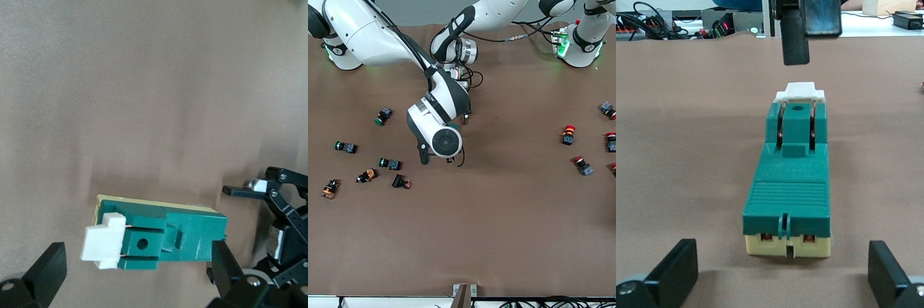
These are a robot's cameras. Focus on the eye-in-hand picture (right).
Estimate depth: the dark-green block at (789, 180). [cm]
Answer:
16.6 cm
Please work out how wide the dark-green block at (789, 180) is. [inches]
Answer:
1.7 in
